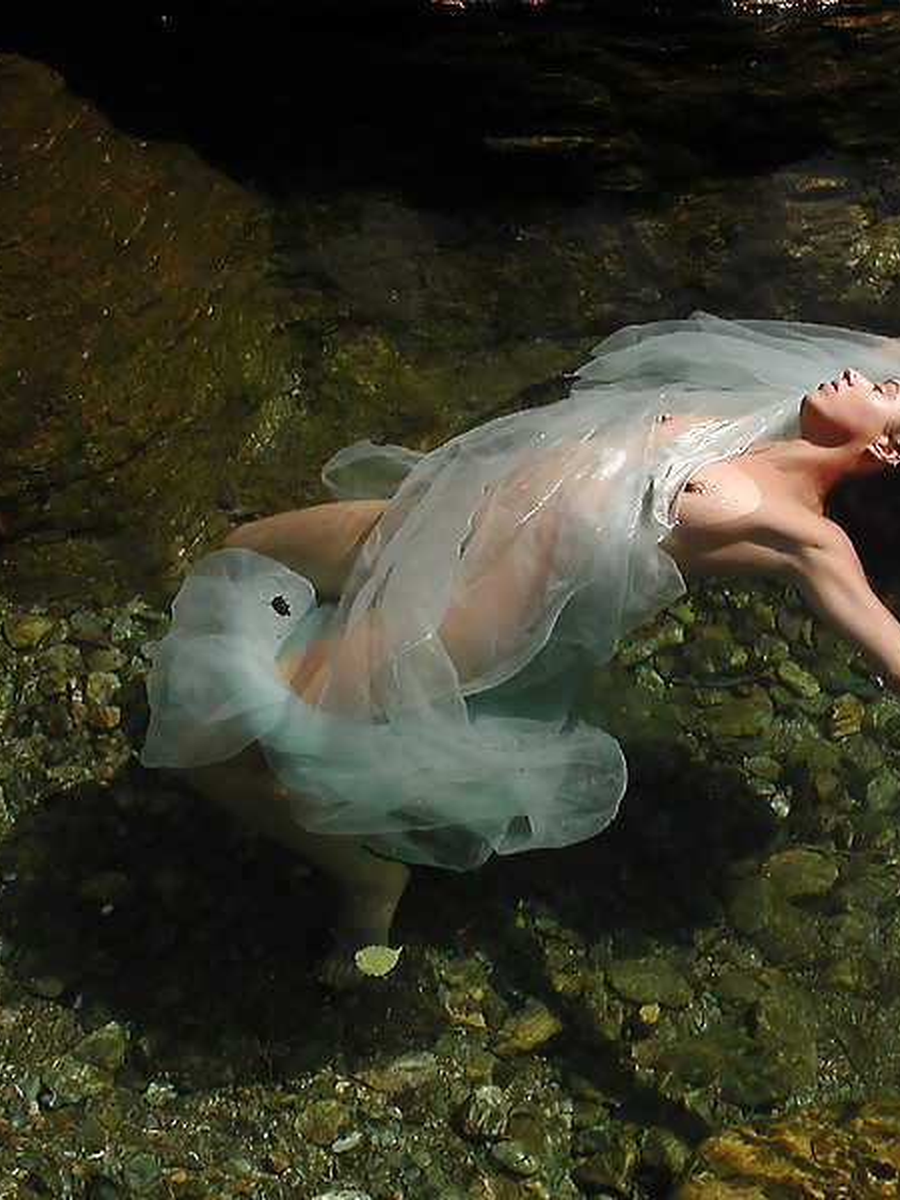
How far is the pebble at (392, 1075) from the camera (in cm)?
363.5
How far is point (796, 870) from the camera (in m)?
4.27
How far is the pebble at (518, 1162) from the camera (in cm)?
352.1
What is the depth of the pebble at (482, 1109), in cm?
359.6
